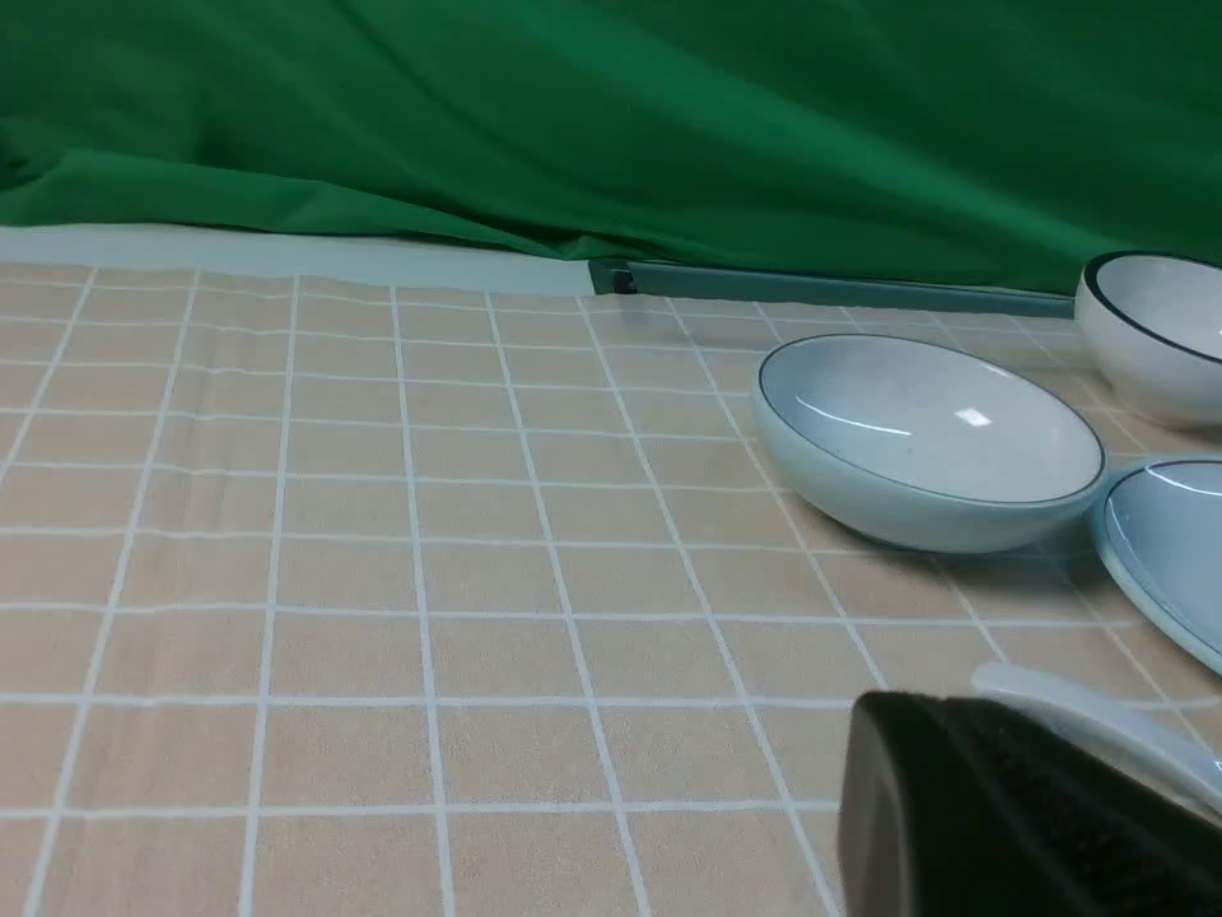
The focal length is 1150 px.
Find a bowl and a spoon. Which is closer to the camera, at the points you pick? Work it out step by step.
Bowl: pixel (927, 438), depth ≈ 49.3 cm
Spoon: pixel (1150, 752), depth ≈ 35.0 cm
Comparison: 35.0 < 49.3
Answer: spoon
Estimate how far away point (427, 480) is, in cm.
43.4
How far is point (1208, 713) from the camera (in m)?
0.370
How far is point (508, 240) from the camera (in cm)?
63.9
